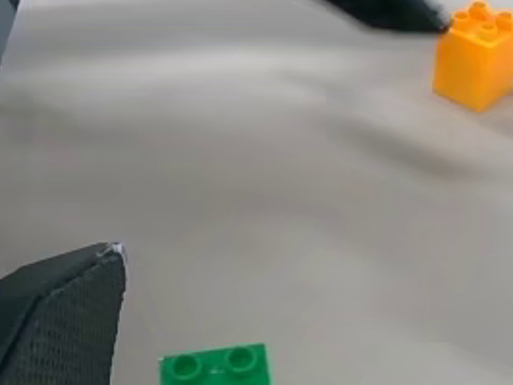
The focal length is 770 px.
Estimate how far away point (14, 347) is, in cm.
6.9
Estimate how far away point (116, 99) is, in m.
0.37
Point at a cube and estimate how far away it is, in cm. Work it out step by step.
Pixel: (479, 54)
Edge pixels: (465, 109), (488, 5)
Span in the image = √((488 − 465)² + (109 − 5)²) = 107 px
Actual span ≈ 4.8 cm
Distance = focal length × actual span / span in the image = 770 × 4.8 / 107 = 34.5 cm
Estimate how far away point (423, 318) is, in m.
0.26
